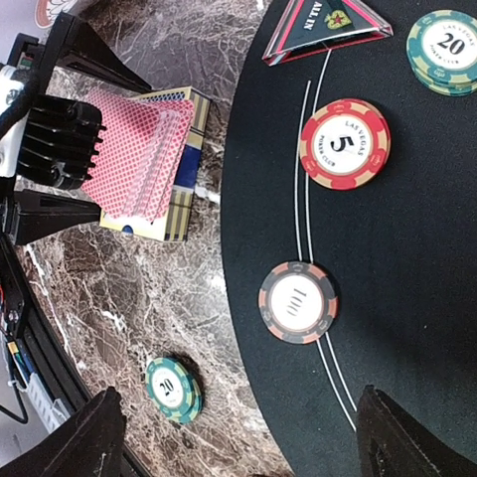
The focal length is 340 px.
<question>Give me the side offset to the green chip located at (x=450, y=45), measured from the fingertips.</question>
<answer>Right by 92 mm</answer>
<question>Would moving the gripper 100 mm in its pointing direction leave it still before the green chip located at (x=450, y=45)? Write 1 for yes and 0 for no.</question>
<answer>0</answer>
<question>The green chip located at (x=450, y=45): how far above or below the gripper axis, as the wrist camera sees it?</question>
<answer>Up by 115 mm</answer>
